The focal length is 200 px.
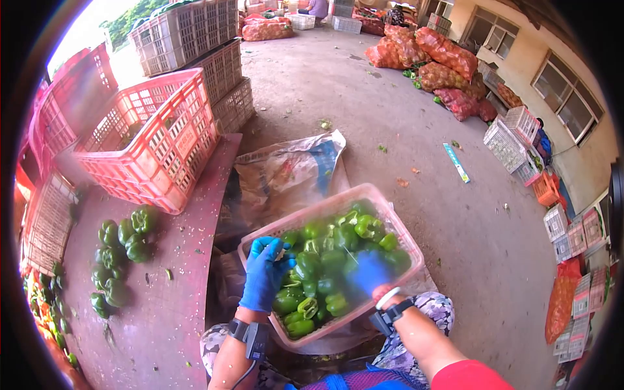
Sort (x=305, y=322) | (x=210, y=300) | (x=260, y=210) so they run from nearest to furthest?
1. (x=305, y=322)
2. (x=210, y=300)
3. (x=260, y=210)

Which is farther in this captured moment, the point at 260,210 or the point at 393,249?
the point at 260,210

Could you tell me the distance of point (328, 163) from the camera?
105.8 centimetres

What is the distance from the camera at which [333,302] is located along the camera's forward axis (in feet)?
1.76

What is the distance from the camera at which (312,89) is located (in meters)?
1.43

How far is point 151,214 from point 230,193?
0.44 meters

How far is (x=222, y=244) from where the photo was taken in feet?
2.38

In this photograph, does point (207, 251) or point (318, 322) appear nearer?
point (207, 251)

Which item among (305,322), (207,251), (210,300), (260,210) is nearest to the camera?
(207,251)

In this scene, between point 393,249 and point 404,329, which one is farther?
point 393,249

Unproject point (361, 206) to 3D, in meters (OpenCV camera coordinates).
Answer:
(0.163, -0.009, 0.753)

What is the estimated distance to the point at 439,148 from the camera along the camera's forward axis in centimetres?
130.7

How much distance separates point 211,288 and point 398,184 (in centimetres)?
107.2

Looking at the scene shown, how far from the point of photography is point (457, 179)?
1.20m

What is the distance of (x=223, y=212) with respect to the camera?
0.81m

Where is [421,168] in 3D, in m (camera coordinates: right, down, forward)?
(0.668, -0.259, 1.166)

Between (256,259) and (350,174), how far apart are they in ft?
2.70

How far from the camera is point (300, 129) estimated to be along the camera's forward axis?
3.844 ft

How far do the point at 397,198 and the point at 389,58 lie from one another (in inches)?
77.79

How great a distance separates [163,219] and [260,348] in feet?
1.55

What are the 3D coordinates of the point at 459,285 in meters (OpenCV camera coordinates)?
(0.769, 0.420, 0.831)

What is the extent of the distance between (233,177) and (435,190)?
3.785ft

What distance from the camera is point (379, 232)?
0.67 meters
